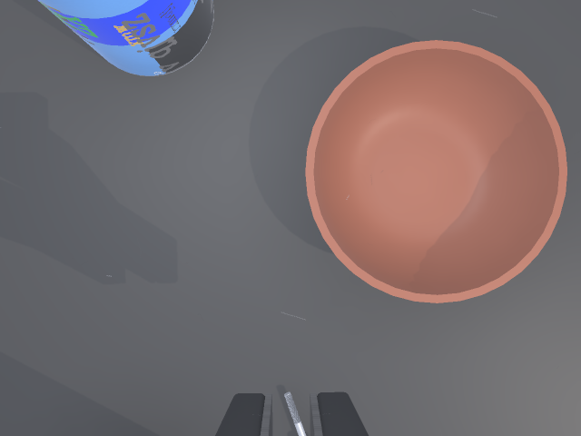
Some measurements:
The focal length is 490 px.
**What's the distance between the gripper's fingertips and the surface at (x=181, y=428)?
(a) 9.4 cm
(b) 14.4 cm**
(a) 9.4 cm

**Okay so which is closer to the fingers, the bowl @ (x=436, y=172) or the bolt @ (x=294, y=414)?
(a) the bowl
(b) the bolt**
(b) the bolt

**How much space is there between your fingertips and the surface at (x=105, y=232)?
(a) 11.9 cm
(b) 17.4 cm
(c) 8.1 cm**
(a) 11.9 cm

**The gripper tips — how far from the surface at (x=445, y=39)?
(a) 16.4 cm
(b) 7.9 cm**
(a) 16.4 cm

